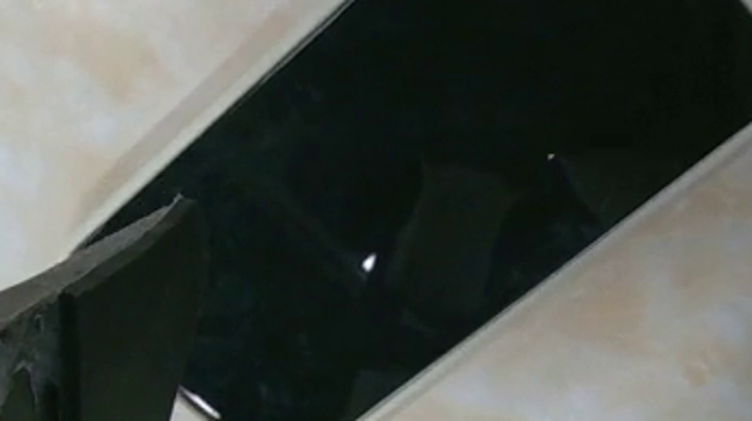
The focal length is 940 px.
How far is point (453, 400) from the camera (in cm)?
22.2
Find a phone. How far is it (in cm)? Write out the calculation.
Location: (553, 59)
Edges: (331, 16), (540, 283)
Size in pixels = √((540 - 331)² + (283 - 16)²) = 339 px
Physical size ≈ 7.2 cm
Depth = focal length × physical size / size in pixels = 940 × 7.2 / 339 = 20.0 cm
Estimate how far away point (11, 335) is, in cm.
9.1
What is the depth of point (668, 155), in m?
0.191
